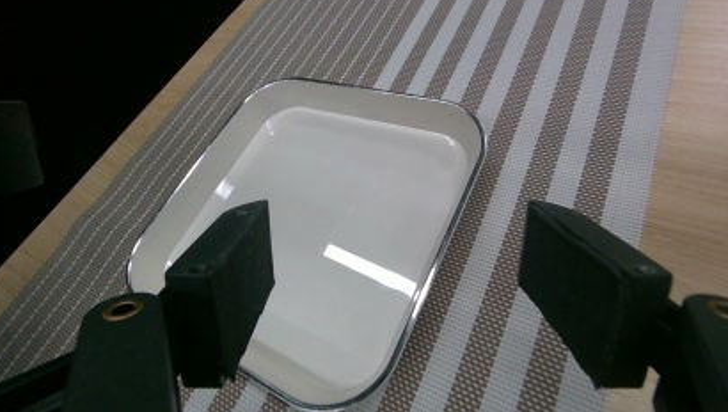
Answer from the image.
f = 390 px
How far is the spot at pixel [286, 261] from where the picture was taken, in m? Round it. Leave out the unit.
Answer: 0.19
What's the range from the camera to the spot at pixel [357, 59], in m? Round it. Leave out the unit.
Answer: 0.26
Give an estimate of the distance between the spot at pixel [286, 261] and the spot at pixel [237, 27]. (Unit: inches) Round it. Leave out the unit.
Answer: 9
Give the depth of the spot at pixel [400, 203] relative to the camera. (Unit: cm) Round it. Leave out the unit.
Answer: 19
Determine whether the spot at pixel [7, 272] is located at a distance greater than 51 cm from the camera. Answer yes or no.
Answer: No
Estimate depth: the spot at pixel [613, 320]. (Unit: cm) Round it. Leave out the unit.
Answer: 7
